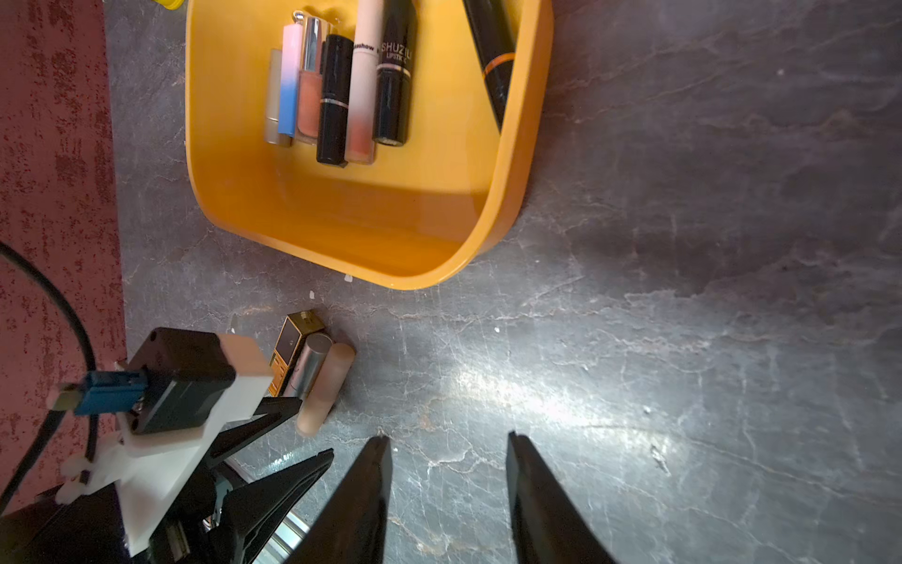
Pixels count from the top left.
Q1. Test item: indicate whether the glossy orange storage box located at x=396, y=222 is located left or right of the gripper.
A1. Left!

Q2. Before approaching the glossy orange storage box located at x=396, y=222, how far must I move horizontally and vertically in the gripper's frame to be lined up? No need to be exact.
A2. 4 centimetres left; 2 centimetres up.

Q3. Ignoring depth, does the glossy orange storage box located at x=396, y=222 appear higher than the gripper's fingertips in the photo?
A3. Yes.

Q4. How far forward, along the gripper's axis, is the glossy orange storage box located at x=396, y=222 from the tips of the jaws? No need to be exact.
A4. 15 centimetres.

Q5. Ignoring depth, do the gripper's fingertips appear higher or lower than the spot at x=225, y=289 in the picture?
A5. Lower.

